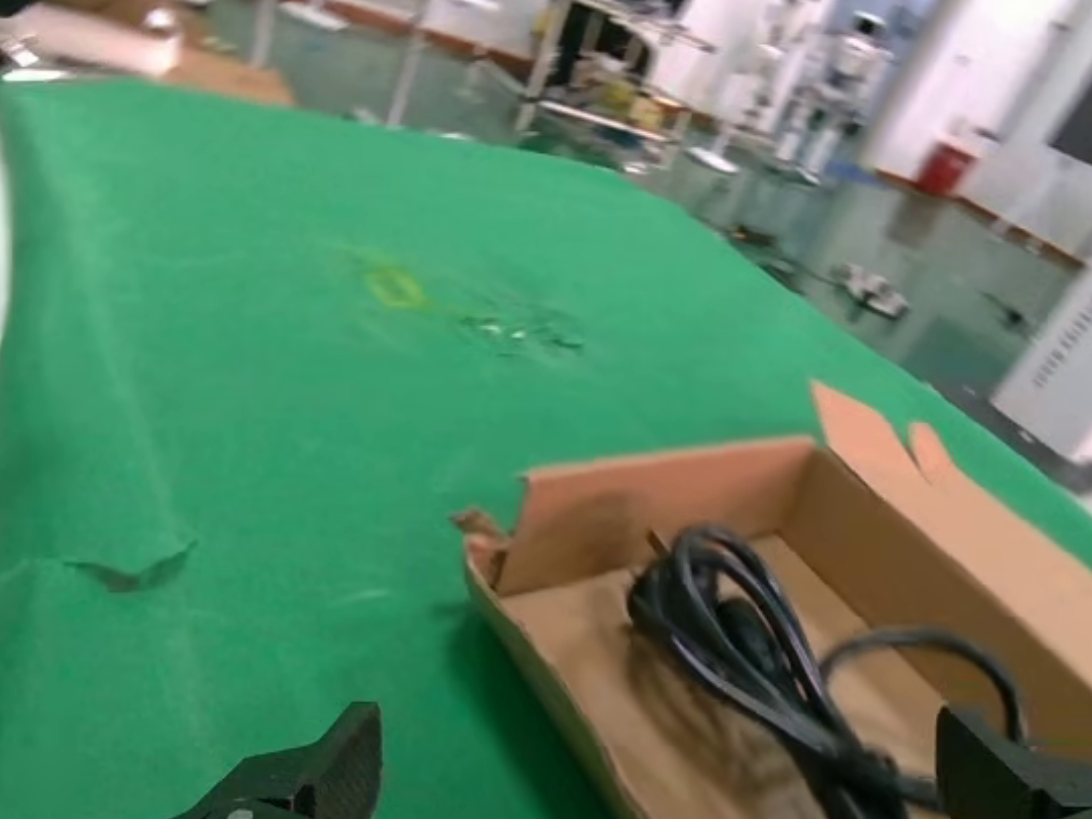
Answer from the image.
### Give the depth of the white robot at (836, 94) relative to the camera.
Around 5.769 m.

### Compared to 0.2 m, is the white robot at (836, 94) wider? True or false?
true

